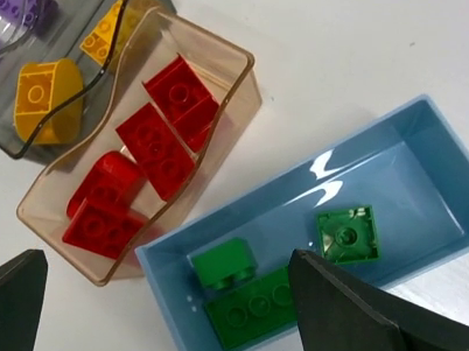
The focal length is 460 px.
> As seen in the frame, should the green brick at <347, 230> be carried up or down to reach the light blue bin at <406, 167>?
up
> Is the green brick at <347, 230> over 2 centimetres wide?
yes
